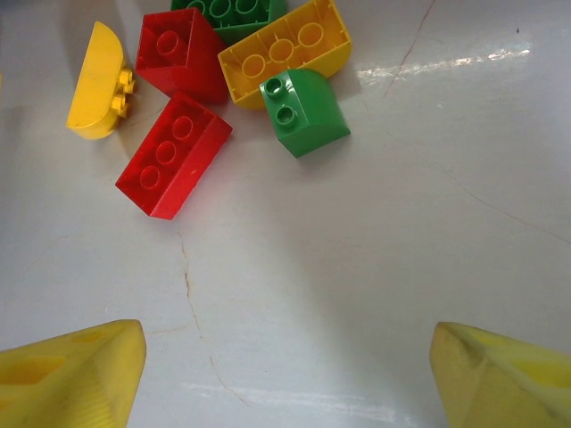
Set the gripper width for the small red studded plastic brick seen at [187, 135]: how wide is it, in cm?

3.6 cm.

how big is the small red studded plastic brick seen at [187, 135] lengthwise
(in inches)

2.5 in.

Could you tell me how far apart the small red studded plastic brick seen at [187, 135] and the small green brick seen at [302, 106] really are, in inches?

2.5 in.

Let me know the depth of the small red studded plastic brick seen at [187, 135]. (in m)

0.183 m.

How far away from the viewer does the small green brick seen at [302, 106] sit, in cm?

15.8 cm.

